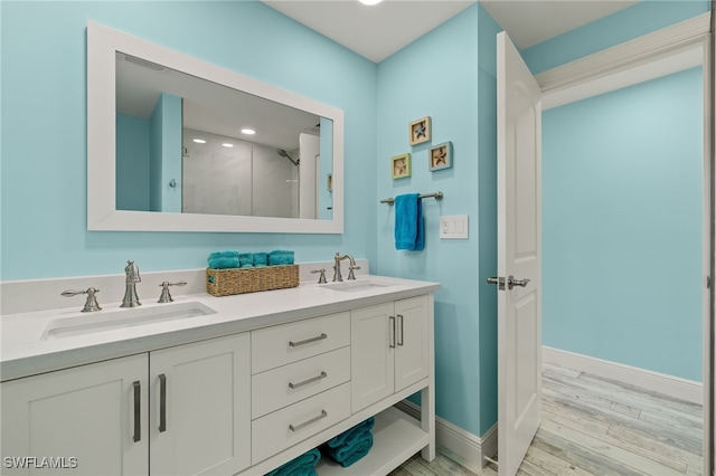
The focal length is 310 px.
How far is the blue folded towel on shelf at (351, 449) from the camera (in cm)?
138.2
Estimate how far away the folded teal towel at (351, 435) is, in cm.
139.3
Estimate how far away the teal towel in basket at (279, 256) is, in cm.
157.1
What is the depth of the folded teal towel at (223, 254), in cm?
141.0
